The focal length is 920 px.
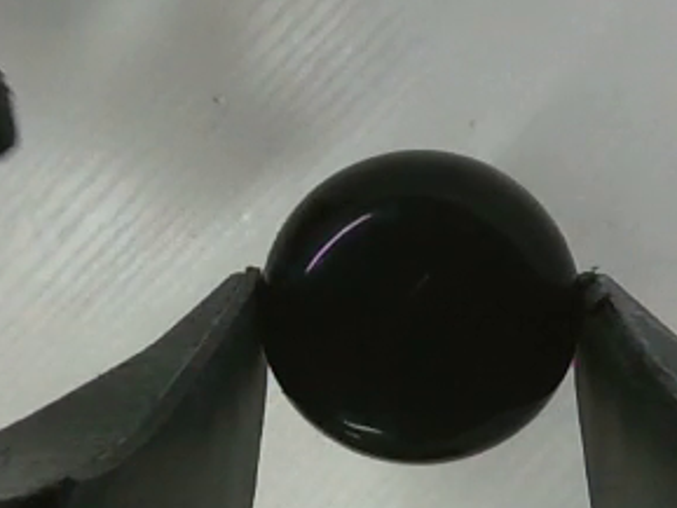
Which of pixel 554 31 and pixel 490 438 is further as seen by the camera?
pixel 554 31

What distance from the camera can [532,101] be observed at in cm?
19.6

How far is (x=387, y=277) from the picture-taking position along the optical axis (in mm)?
131

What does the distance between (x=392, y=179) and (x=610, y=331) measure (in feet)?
0.123

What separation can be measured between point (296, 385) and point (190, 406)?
4.0 centimetres

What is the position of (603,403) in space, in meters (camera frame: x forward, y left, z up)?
(0.124, -0.036, -0.021)

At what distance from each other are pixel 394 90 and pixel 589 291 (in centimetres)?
8.1

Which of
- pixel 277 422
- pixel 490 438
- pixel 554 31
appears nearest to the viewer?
pixel 490 438

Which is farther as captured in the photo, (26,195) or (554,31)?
(26,195)

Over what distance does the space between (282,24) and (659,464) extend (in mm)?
139

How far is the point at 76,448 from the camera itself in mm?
84

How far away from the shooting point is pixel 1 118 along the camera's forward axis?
0.397 ft

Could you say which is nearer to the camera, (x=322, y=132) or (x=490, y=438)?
(x=490, y=438)

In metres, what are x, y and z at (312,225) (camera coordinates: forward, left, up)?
(0.134, 0.003, 0.004)

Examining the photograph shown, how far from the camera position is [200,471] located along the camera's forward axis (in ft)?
0.342

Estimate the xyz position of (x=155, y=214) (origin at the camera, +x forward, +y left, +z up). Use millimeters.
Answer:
(214, 41, 9)

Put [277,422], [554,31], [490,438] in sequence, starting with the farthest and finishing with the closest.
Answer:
[277,422] > [554,31] > [490,438]

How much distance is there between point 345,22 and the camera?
0.201m

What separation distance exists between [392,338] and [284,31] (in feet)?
0.314

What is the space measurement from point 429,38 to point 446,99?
0.014 meters

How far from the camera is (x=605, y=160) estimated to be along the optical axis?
0.196 meters

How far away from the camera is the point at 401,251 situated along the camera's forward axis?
130 mm

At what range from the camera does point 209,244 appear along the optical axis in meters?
0.213
